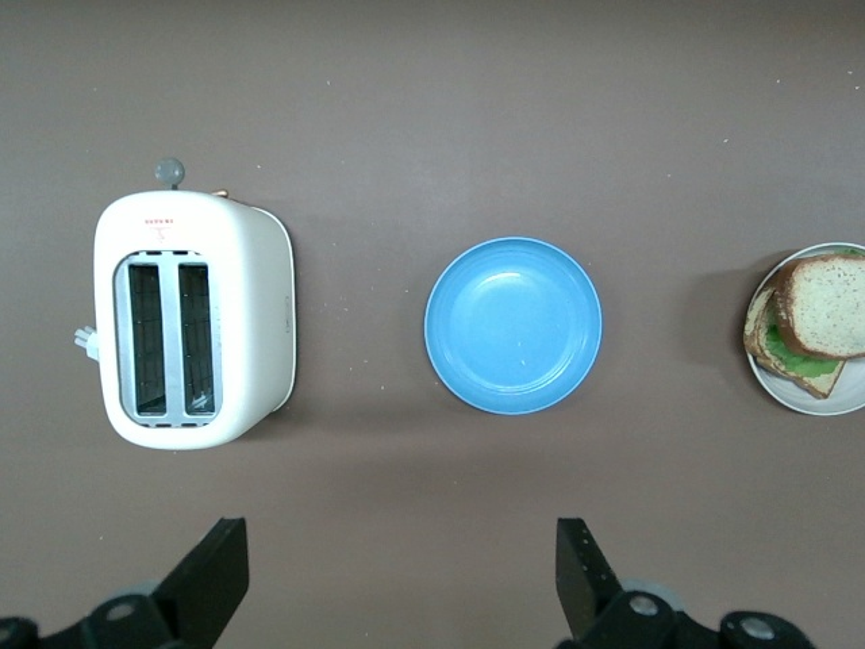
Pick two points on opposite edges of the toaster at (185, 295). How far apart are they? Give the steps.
True size ≈ 21.7 cm
Endpoints: (185, 191), (185, 448)
Apparent size = 448 − 191 = 257 px
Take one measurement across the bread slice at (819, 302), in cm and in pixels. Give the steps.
True size ≈ 10.5 cm
Endpoints: (819, 256), (819, 357)
Apparent size = 357 − 256 = 101 px
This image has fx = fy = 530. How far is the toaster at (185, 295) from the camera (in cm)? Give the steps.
Depth = focal length × true size ÷ apparent size = 530 × 21.7 ÷ 257 = 44.8 cm
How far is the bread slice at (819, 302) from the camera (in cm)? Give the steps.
Depth = focal length × true size ÷ apparent size = 530 × 10.5 ÷ 101 = 55.1 cm
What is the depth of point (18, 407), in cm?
60.7
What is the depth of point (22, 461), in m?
0.615
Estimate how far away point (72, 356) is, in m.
0.602
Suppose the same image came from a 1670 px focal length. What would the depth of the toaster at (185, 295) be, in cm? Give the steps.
Depth = focal length × true size ÷ apparent size = 1670 × 21.7 ÷ 257 = 141.0 cm
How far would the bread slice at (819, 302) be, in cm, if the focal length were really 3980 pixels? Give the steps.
Depth = focal length × true size ÷ apparent size = 3980 × 10.5 ÷ 101 = 413.8 cm
